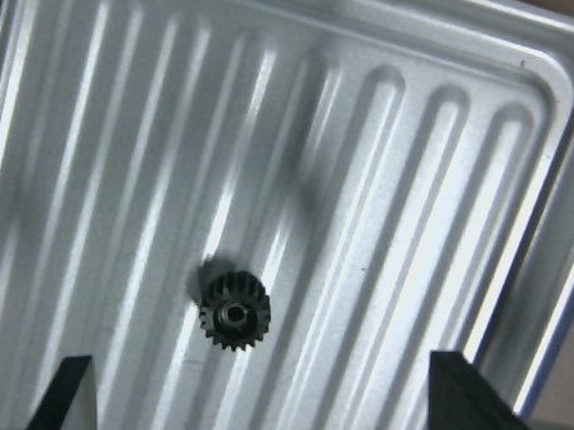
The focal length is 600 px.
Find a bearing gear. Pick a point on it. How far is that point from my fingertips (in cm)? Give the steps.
Where the fingertips would meet: pixel (258, 371), depth ≈ 16.0 cm
Bearing gear: pixel (235, 316), depth ≈ 18.2 cm
Forward = object depth - fingertip depth = 18.2 - 16.0 = 2.2 cm
Right of the fingertips ≈ -0.5 cm
Down from the fingertips ≈ -0.9 cm
Distance = √(forward² + right² + down²) = √(2.2² + (-0.5)² + (-0.9)²) = 2.4 cm
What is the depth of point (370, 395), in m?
0.20
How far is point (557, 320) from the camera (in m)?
0.19
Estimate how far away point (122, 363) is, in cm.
19.5
